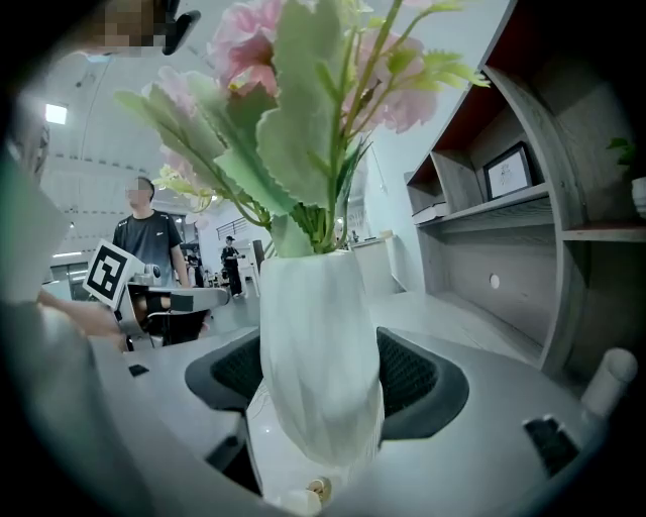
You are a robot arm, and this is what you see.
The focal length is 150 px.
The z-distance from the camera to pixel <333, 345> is sixty-one millimetres.
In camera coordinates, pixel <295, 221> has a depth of sixty-seven millimetres.
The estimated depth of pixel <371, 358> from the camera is sixty-seven millimetres.
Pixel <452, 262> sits five hundred seventy-nine millimetres from the camera.
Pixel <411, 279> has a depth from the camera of one thousand three hundred sixty-eight millimetres.
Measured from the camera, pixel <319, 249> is seventy-one millimetres away.
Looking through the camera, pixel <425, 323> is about four hundred forty-three millimetres away.
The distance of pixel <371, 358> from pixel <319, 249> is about sixty-one millimetres.
